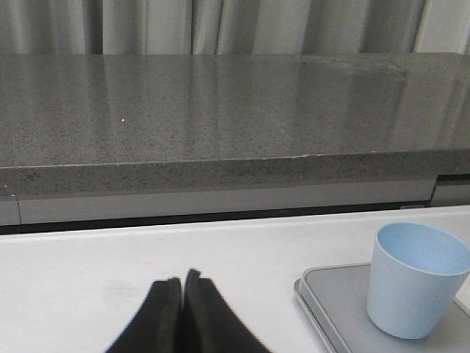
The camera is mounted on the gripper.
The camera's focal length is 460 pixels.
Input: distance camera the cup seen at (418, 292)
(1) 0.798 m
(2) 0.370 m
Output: 2
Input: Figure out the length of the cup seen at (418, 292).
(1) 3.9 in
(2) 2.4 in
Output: 1
